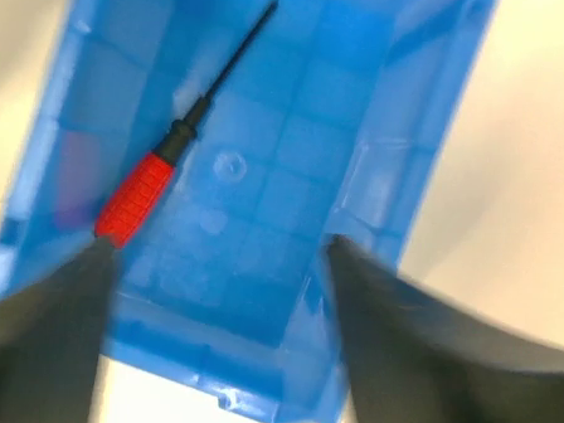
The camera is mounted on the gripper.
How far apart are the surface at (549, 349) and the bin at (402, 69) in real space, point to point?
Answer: about 21.8 cm
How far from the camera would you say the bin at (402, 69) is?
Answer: about 27.7 cm
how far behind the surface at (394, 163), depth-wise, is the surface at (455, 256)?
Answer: about 7.9 cm
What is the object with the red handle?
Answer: A screwdriver
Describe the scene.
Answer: A blue plastic bin sits on a pale surface, with a red-and-black screwdriver lying inside near its left side. The rest of the bin looks empty. Two dark, blurry gripper fingers reach in from the bottom corners.
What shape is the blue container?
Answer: Rectangular, with raised sides
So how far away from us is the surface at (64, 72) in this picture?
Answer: about 20.3 cm
